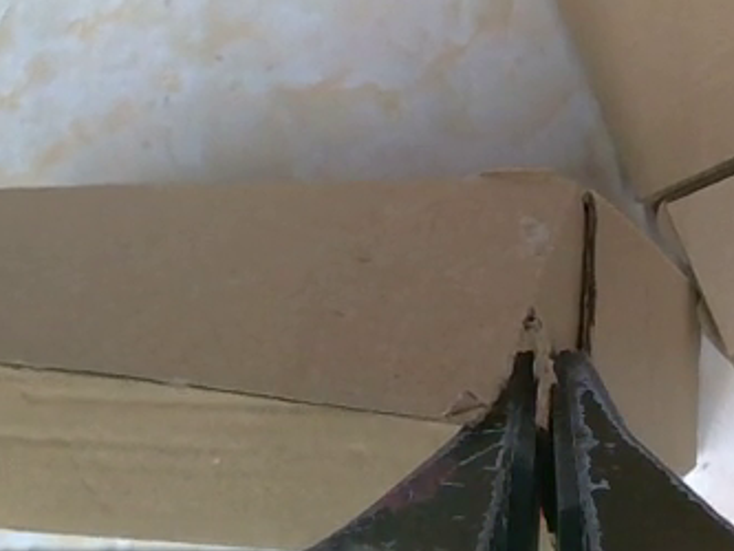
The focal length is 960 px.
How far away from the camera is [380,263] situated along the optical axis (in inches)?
6.43

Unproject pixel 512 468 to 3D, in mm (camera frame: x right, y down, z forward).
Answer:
(15, 20, 98)

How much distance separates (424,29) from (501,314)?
229 mm

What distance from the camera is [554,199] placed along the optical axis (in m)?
0.16

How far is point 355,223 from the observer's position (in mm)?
174

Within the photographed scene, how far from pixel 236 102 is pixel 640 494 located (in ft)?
1.05

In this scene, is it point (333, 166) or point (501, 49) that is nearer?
point (501, 49)

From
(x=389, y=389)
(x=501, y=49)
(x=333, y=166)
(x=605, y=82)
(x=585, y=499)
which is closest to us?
(x=585, y=499)

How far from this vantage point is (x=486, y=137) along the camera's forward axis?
343mm

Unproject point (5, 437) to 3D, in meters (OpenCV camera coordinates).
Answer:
(-0.065, 0.030, 0.195)

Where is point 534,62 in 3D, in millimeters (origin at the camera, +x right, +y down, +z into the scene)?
(60, -76, 333)

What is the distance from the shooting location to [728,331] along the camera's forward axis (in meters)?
0.28

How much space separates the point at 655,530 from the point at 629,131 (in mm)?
228

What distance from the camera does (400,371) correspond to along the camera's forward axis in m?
0.14

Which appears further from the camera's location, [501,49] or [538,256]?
[501,49]

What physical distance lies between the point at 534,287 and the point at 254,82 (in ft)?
0.85

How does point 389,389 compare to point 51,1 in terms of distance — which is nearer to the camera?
point 389,389

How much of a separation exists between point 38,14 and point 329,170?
0.473ft

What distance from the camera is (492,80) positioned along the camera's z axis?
0.34 m

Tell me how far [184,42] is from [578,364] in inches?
11.66

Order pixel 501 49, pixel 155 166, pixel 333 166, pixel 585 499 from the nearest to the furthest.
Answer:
pixel 585 499 < pixel 501 49 < pixel 333 166 < pixel 155 166

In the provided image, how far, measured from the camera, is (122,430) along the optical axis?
0.593ft

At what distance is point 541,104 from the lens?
1.094 ft
